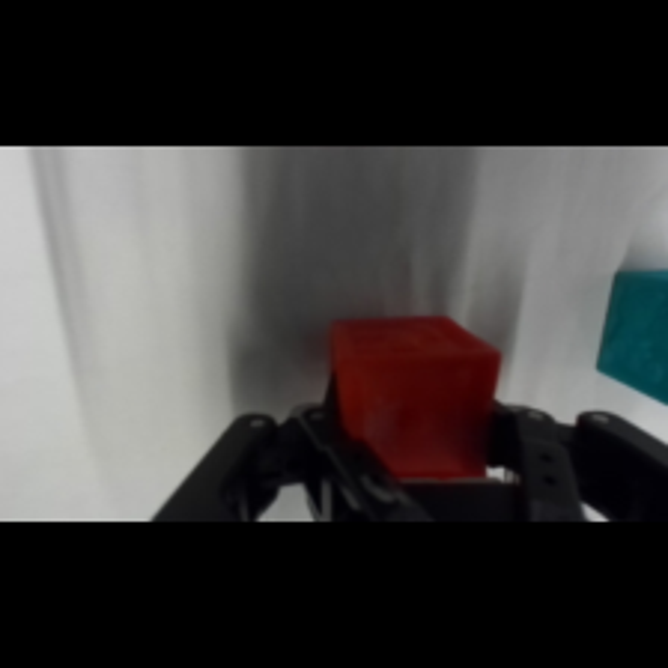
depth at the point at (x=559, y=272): 18.4cm
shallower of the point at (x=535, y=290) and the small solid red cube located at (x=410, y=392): the small solid red cube located at (x=410, y=392)
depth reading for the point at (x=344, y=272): 17.6cm
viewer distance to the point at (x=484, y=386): 12.0cm
